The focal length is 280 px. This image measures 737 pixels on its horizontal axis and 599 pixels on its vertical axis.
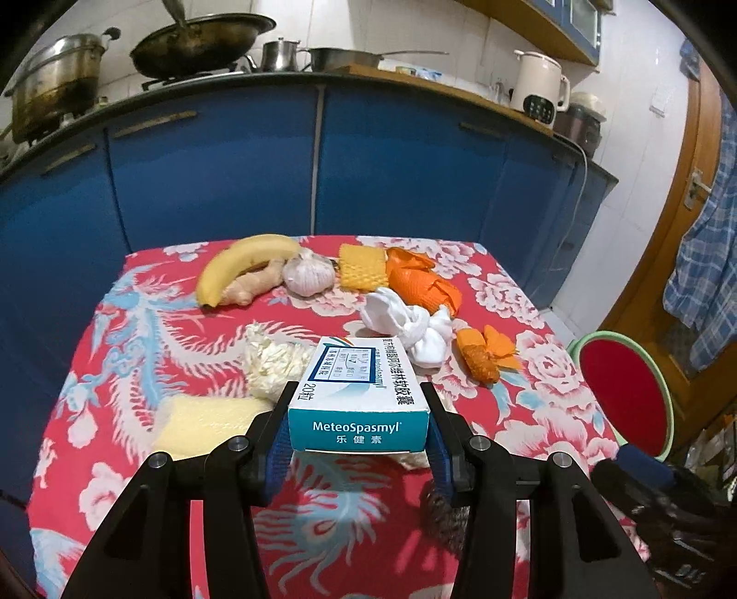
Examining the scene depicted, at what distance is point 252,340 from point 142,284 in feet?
0.765

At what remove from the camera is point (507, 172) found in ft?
1.972

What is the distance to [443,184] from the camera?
57.3cm

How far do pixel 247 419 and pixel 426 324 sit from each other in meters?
0.157

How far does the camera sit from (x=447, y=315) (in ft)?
0.818

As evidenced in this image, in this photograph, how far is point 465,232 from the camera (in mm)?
698

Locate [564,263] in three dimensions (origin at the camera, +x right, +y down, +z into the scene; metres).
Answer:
(0.921, -0.234, 1.042)

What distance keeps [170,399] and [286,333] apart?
12.1cm

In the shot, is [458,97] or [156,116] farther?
[458,97]

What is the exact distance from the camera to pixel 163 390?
7.40 inches

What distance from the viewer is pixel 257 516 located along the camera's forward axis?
0.136m

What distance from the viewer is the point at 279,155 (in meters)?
0.419

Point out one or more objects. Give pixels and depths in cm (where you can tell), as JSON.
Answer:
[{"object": "red floral table", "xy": [138, 369], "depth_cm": 19.7}, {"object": "white foam net", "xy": [272, 364]}, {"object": "banana", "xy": [240, 267], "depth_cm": 29.2}]

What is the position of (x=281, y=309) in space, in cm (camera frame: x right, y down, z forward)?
(-8.0, -0.5, 27.7)

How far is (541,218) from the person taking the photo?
2.531ft

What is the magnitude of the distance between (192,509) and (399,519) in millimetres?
135

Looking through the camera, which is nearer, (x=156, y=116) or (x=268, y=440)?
(x=268, y=440)

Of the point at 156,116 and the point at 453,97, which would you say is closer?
the point at 156,116
